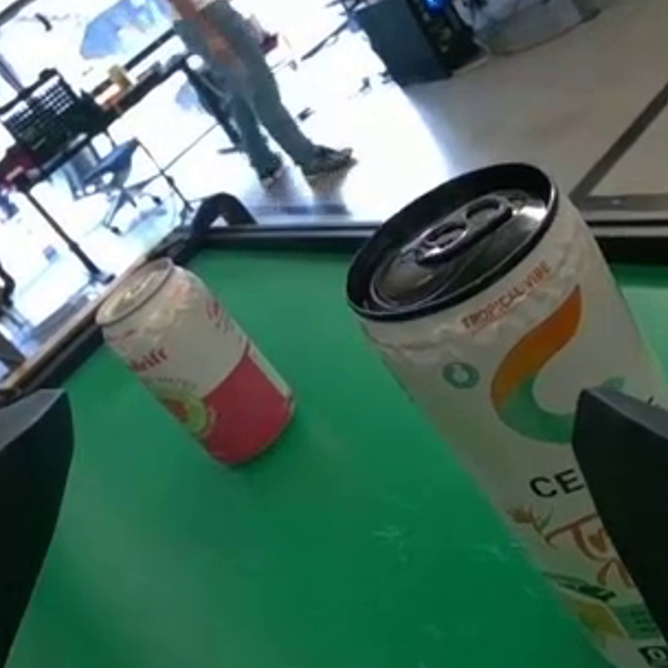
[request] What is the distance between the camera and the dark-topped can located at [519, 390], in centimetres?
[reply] That's 16 cm.
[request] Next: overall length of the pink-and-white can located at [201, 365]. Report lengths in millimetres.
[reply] 137 mm end to end.
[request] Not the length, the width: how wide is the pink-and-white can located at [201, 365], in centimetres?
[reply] About 6 cm across.
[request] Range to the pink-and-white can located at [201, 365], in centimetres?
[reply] Somewhere near 40 cm.
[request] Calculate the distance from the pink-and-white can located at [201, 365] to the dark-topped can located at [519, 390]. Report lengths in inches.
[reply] Straight line: 10 in.
